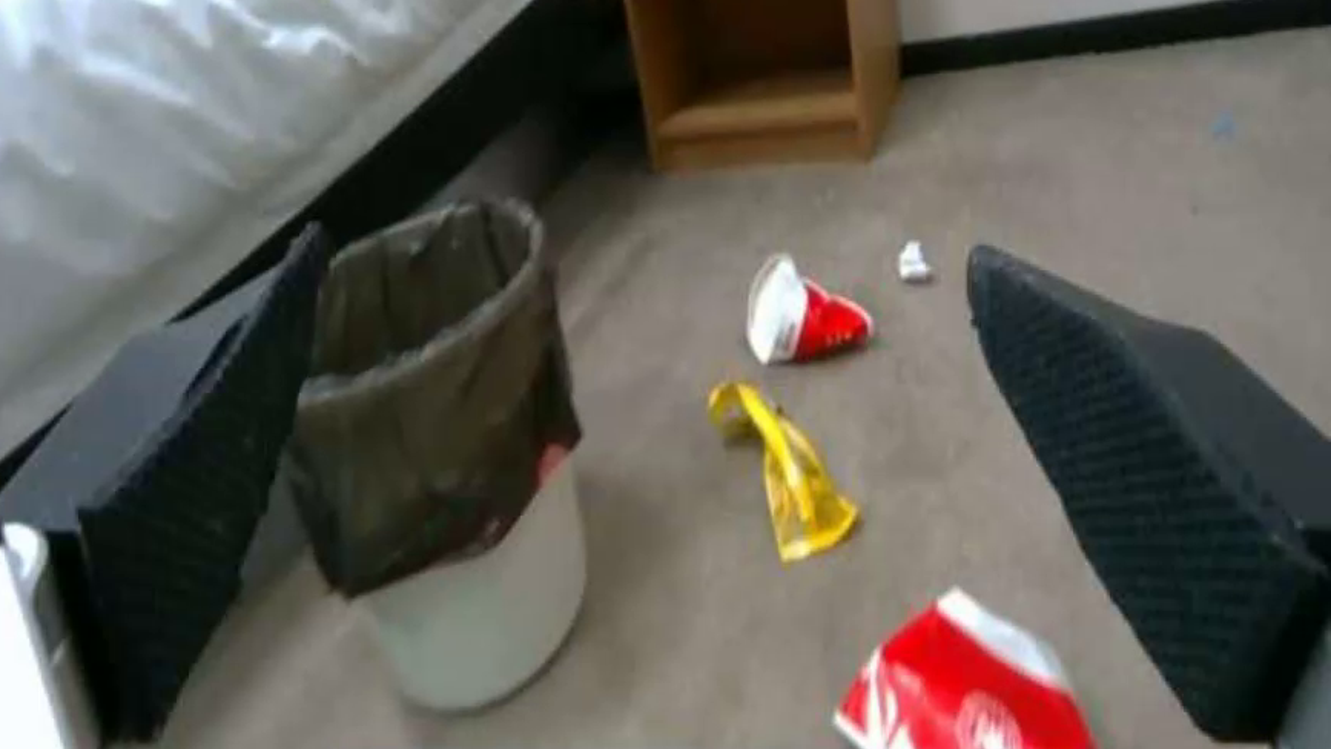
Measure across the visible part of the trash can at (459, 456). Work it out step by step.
Real span ~ 21.6 cm
Edges: (290, 486), (579, 436)
Span in pixels = sqrt((579 - 290)**2 + (486 - 436)**2) = 293 px
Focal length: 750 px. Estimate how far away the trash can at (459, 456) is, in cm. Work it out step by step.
Distance from the camera = focal length * real span / span in pixels = 750 * 21.6 / 293 = 55.3 cm
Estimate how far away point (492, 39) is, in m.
1.065
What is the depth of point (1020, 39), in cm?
128.5
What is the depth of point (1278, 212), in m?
0.809
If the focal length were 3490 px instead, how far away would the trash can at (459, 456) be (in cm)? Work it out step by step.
Distance from the camera = focal length * real span / span in pixels = 3490 * 21.6 / 293 = 257.3 cm
